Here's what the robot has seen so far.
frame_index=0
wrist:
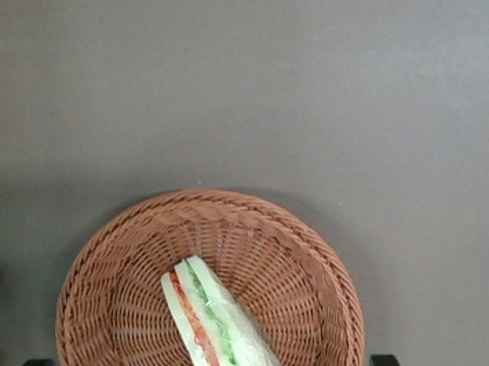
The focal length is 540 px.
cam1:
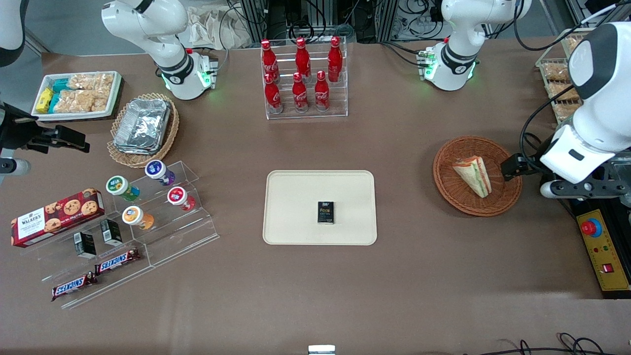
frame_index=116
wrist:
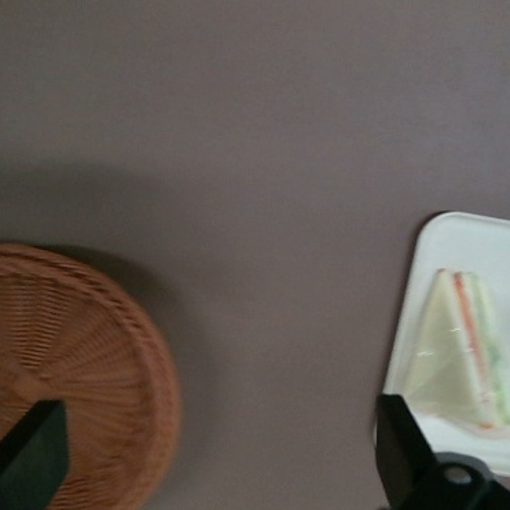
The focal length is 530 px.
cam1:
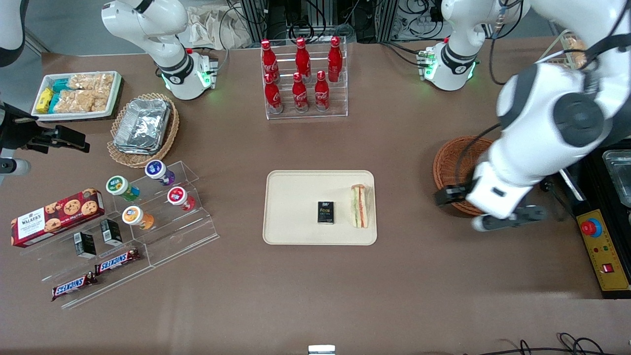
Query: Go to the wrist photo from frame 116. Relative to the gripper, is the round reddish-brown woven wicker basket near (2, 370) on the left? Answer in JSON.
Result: {"result": true}
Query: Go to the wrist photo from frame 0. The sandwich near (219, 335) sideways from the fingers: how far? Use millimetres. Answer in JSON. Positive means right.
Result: {"right_mm": -41}
